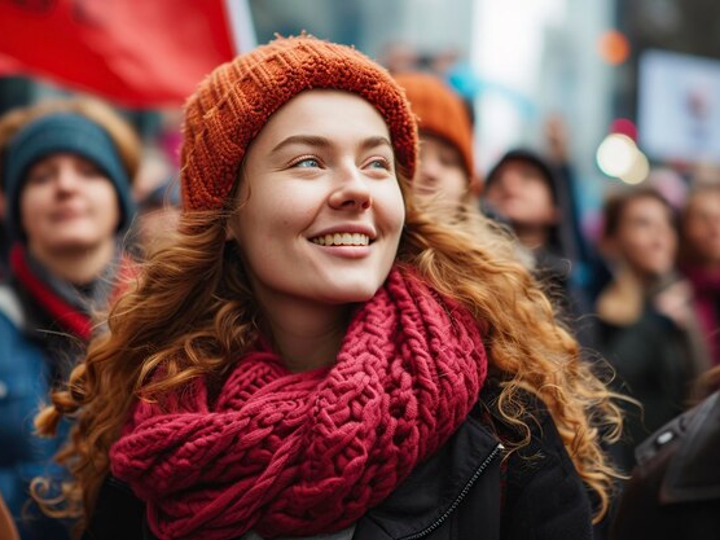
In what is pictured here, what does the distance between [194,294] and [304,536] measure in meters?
0.78

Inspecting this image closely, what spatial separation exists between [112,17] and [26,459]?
5.84 ft

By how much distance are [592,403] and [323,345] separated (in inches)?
27.8

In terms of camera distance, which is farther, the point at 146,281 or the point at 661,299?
the point at 661,299

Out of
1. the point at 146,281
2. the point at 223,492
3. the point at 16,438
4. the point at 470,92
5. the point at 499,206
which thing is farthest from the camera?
the point at 470,92

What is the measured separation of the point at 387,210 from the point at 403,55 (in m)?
3.89

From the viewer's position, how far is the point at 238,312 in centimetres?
269

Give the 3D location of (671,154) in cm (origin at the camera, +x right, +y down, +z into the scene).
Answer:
(299, -111, 1004)

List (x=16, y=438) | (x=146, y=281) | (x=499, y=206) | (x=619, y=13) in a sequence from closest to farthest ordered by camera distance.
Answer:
(x=146, y=281)
(x=16, y=438)
(x=499, y=206)
(x=619, y=13)

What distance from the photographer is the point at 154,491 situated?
2396 millimetres

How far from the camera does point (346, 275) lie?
2.44 m

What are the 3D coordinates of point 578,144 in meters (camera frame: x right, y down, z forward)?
(3.95, -2.28, 18.92)

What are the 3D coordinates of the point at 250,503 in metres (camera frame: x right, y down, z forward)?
(-0.24, 0.50, 2.25)

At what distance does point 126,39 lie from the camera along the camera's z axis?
4.14 m

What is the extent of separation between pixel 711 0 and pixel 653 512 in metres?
22.7

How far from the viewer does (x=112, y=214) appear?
13.5ft

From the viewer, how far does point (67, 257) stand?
4.04m

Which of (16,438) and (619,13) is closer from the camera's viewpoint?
(16,438)

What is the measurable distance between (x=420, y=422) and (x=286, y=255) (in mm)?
530

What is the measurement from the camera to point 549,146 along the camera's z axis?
646 centimetres

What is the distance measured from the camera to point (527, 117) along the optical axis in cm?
1023

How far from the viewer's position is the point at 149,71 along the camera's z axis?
4.18m

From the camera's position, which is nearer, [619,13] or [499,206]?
[499,206]
